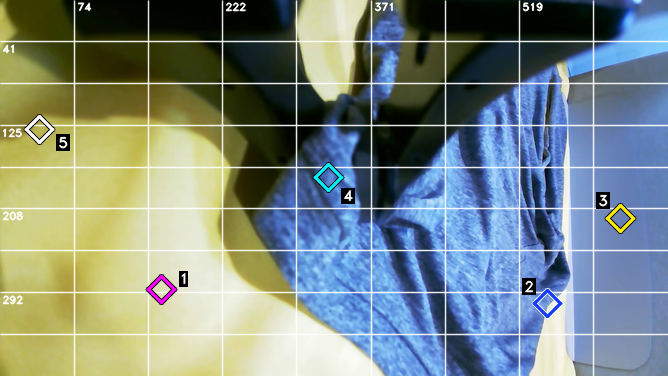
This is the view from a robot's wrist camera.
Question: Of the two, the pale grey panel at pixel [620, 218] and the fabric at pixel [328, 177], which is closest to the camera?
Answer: The fabric

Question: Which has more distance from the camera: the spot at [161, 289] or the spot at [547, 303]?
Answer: The spot at [547, 303]

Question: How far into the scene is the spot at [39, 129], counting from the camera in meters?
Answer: Around 0.069 metres

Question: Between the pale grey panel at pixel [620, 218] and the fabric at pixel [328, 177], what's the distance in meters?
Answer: Around 0.675 metres

